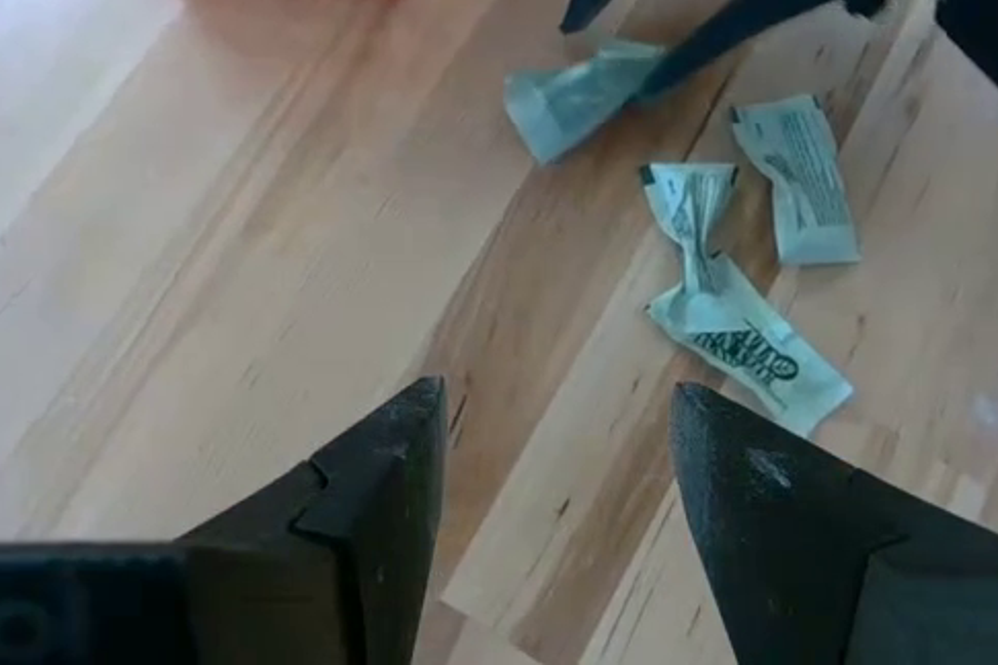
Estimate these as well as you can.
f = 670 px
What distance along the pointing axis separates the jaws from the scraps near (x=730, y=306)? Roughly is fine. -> Approx. 10 centimeters
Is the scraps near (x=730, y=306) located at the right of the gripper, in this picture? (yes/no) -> Yes
